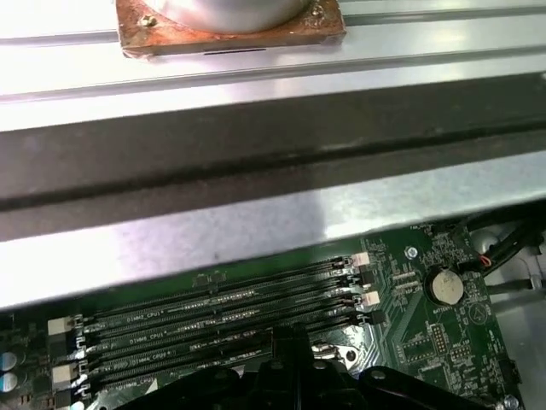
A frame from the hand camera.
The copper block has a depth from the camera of 219 mm.
